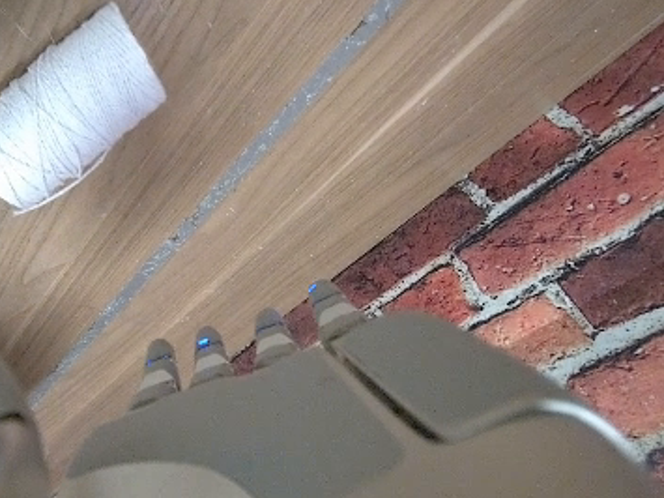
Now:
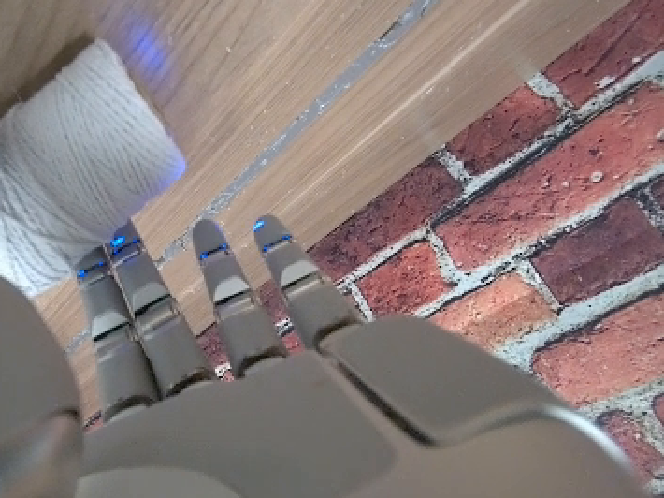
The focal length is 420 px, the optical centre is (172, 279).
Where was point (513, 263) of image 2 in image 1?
[541, 285]
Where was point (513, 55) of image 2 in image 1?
[512, 78]
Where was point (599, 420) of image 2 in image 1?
[650, 458]
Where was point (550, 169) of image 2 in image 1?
[574, 193]
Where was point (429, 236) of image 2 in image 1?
[453, 261]
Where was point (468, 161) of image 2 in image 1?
[490, 189]
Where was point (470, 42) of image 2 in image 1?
[453, 54]
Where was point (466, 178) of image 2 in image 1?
[489, 205]
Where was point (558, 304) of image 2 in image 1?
[592, 328]
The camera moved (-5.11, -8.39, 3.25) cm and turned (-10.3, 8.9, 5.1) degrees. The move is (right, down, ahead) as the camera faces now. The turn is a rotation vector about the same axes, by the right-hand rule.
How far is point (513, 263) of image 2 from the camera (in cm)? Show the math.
Match in image 1: (541, 285)
Lens distortion: small
Corrected for the turn = (541, 285) rotated by (10.3, -8.9, -5.1) degrees = (440, 185)
Shift in y = 185 − 263 = -78 px
Pixels from centre = 185 − 279 = -94 px
Depth = (focal length × move down − pixels from centre × move ahead) ÷ shift = (420 × (-8.39) − (-94) × 3.25) ÷ (-78) = (-3523.8 − (-305.5)) ÷ (-78) = -3218.3 ÷ (-78) = 41.3 cm
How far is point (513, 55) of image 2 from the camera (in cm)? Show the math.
Match in image 1: (512, 78)
Lens distortion: small, but non-square pixels can throw off triangulation
Depth by eye ≈ 33.1 cm
